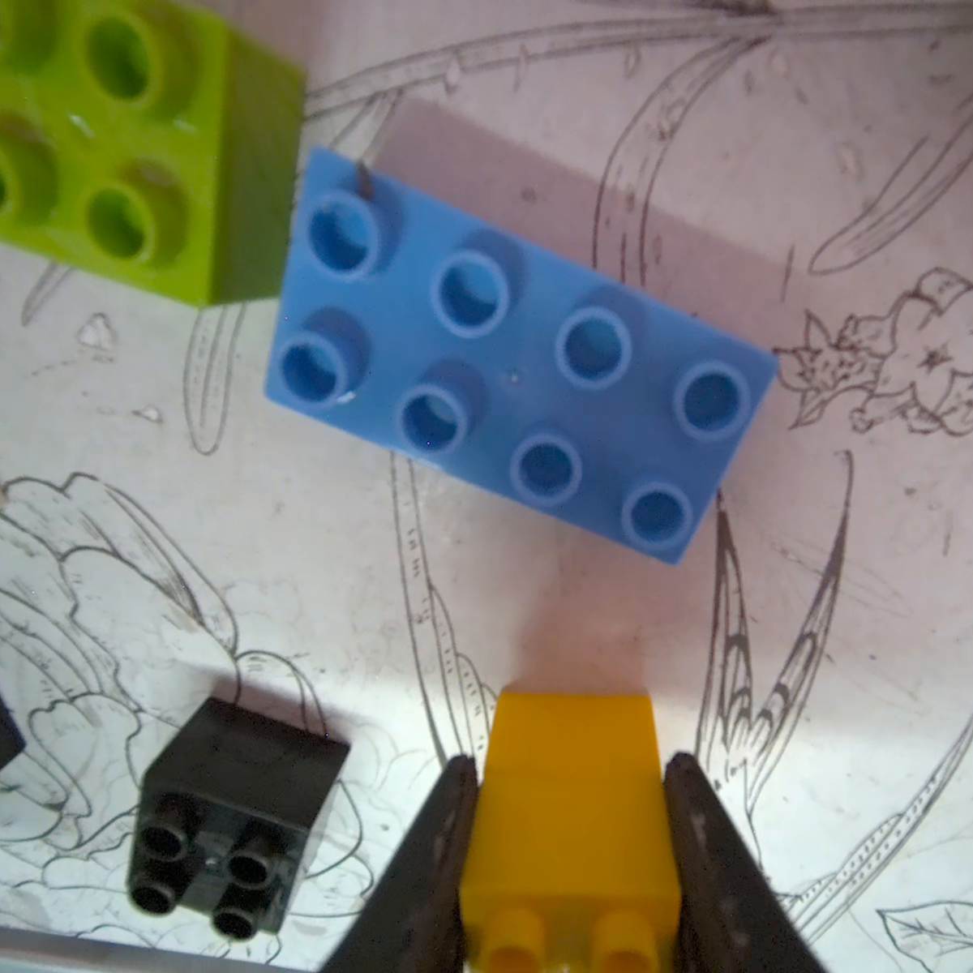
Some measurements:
**Question:** Would you need to slide right to line up with the lime brick at (117, 145)?
**Answer:** No.

**Question:** Which is closer to the end-of-arm tool, the yellow brick at (567, 810) or the long blue brick at (521, 364)?
**Answer:** The yellow brick.

**Question:** How far is it, along the gripper's heading, from the fingertips to the lime brick at (117, 145)? In inches, please.
**Answer:** Approx. 0.4 inches.

